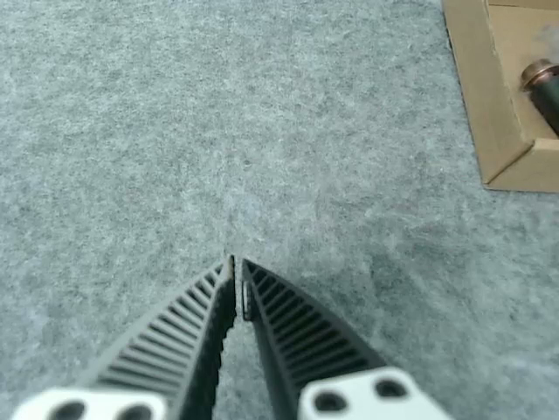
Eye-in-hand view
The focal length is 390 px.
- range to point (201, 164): 19.3 cm
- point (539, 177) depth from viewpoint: 18.4 cm
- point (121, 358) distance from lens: 8.4 cm
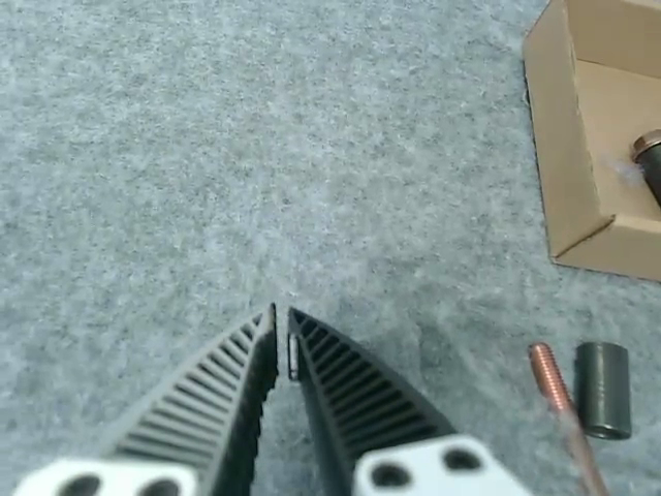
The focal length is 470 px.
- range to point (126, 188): 19.3 cm
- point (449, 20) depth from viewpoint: 26.9 cm
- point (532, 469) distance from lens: 16.7 cm
